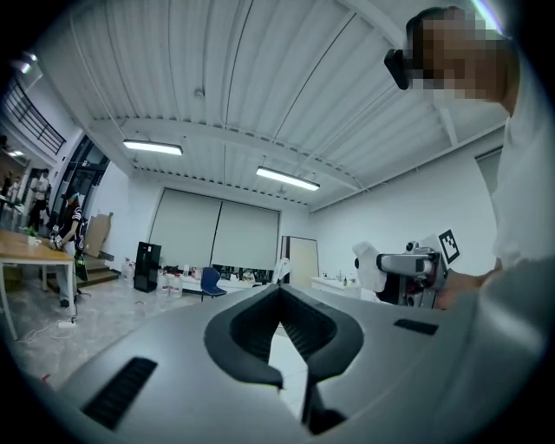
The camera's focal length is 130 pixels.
Distance (the spot at pixel <238, 156>, the spot at pixel <373, 192>) (centimetres) = 291
farther one between the spot at pixel <238, 156> and the spot at pixel <345, 154> = spot at pixel <238, 156>
depth of the spot at pixel <373, 192> (centimetres) = 246
the spot at pixel <215, 227> depth from viewpoint (centimetres) = 353
the spot at pixel <372, 184> observed depth (centimetres) = 225
